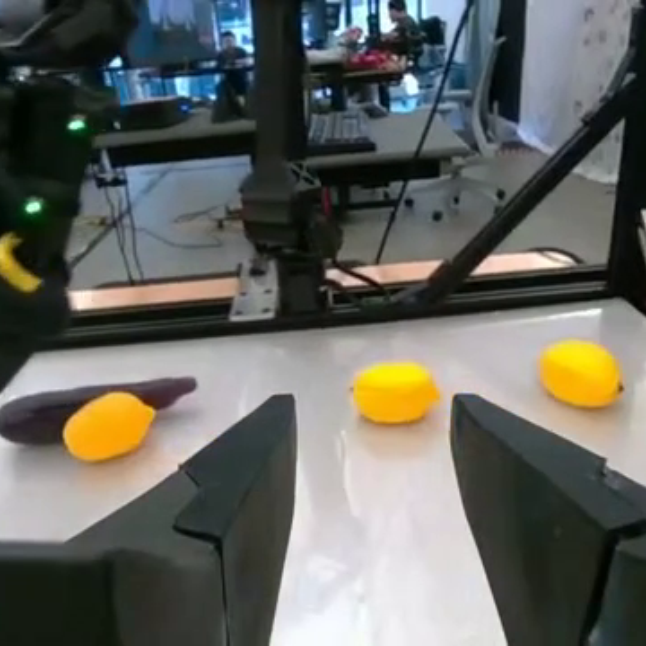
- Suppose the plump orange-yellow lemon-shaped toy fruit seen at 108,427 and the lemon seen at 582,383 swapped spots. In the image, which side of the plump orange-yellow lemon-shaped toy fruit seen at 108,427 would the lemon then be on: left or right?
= left
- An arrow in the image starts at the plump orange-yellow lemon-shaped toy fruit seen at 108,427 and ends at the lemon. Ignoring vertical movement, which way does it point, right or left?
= right
